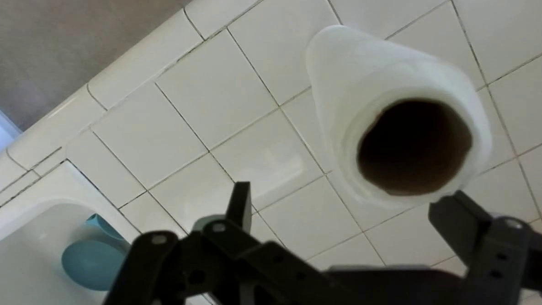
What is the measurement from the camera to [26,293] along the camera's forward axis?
68.9 centimetres

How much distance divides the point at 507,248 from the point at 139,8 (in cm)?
141.7

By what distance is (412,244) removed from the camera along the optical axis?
1.620 ft

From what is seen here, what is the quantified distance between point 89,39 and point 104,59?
8.6 cm

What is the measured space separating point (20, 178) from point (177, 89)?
0.272m

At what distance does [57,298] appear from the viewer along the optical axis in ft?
2.405

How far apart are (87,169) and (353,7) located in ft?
1.319

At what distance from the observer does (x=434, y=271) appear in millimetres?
94

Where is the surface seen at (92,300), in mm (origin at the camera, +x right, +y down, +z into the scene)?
(-415, 343, 792)

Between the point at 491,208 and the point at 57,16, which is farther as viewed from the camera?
the point at 57,16

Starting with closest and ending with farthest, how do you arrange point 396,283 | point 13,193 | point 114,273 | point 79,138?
1. point 396,283
2. point 79,138
3. point 13,193
4. point 114,273

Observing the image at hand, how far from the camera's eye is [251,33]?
38.5cm

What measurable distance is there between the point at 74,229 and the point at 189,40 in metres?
0.554

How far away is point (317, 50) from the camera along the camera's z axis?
0.352 metres

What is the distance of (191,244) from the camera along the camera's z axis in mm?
115

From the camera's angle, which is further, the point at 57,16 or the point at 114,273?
the point at 57,16

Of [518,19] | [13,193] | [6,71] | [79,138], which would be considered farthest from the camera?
[6,71]

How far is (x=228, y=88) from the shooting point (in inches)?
16.25

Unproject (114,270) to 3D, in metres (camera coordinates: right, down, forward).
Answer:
(-0.344, 0.261, 0.751)

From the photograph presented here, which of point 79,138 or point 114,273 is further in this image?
point 114,273

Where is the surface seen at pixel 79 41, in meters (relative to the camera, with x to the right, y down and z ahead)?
(-0.745, -0.431, 1.328)

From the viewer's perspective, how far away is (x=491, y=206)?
46.5 cm

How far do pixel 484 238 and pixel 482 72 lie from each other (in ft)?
1.203
